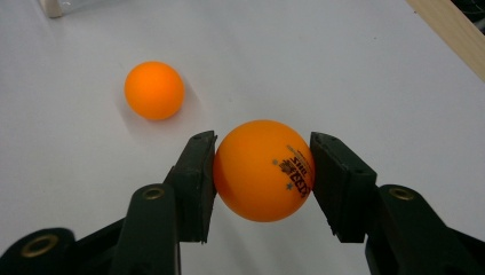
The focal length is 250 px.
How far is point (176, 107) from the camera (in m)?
0.172
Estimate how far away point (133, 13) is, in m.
0.214
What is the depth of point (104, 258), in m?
0.061
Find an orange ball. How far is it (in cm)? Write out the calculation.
Pixel: (153, 83)
Opposite edges: (125, 89), (183, 89)
Apparent span = 183 − 125 = 58 px
True span ≈ 3.7 cm
Depth = focal length × true span / apparent span = 250 × 3.7 / 58 = 15.9 cm
